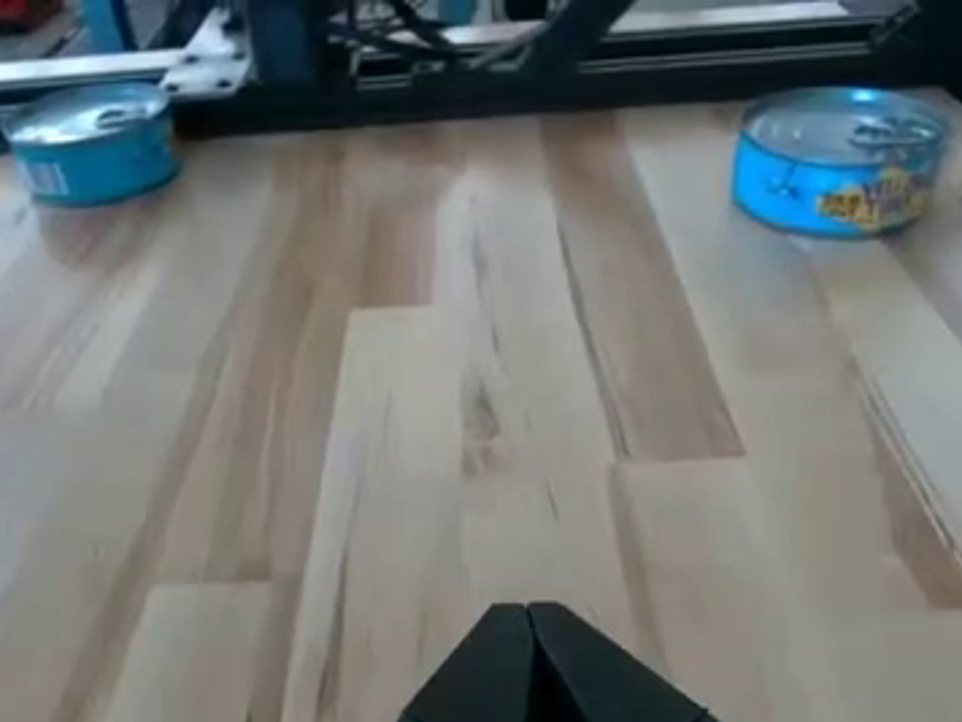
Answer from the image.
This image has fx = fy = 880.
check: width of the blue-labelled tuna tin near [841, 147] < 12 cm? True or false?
True.
